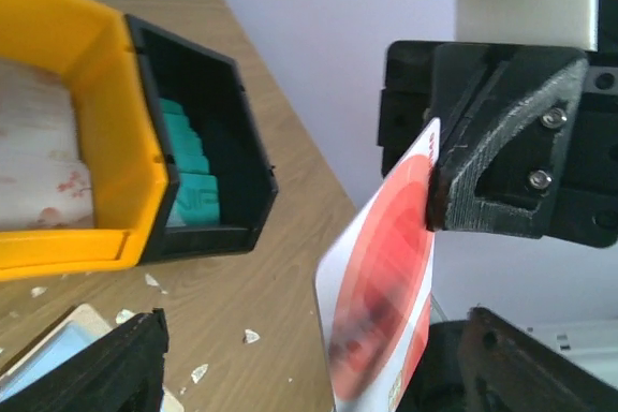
**Question:** Does the TCP fall short of the orange bin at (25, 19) after 10 centimeters along its heading?
1: No
2: Yes
**Answer:** 2

**Question:** how much to move the arm left or right and up or down so it lines up with the orange bin
1: left: 18.7 centimeters, down: 5.3 centimeters
2: right: 18.7 centimeters, down: 5.3 centimeters
3: left: 18.7 centimeters, up: 5.3 centimeters
4: right: 18.7 centimeters, up: 5.3 centimeters
**Answer:** 3

**Question:** What is the full left/right, up/down, forward/back move of the jaws toward the white VIP card at (372, 277), in centimetres?
**Answer:** Right: 1.2 centimeters, up: 1.8 centimeters, back: 0.2 centimeters.

